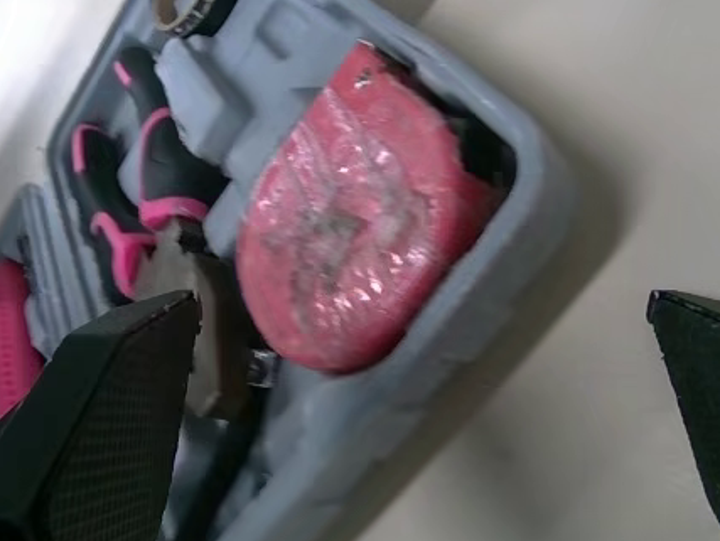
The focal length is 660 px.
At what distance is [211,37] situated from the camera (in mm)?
200

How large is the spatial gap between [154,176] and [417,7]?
86mm

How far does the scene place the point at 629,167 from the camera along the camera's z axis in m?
0.10

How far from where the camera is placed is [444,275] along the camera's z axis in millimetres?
106

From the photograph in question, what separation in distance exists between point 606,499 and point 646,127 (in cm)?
5.6

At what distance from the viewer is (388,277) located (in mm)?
109

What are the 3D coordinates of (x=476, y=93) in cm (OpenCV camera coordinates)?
(1.8, -2.8, 10.3)

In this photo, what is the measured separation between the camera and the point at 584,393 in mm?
97

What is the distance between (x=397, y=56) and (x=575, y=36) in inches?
1.34

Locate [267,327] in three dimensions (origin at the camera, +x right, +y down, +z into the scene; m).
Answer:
(-0.018, 0.011, 0.129)

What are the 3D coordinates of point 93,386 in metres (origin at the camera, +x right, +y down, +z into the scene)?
(-0.027, 0.012, 0.067)

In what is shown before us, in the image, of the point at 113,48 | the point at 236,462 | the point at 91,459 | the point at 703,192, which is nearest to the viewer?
the point at 91,459

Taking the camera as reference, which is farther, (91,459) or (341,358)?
(341,358)

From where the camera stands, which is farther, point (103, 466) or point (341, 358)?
point (341, 358)

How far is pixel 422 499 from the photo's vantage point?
11.1cm

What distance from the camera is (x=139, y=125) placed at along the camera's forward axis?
203 mm

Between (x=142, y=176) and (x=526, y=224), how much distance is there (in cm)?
12.6

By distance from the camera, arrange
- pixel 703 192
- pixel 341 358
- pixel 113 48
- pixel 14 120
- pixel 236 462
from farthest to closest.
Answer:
1. pixel 14 120
2. pixel 113 48
3. pixel 236 462
4. pixel 341 358
5. pixel 703 192

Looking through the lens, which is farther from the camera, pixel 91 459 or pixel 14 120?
pixel 14 120

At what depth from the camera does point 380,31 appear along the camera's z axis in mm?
127

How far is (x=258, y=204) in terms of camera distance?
0.14m

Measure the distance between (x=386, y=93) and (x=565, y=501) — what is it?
0.07 m
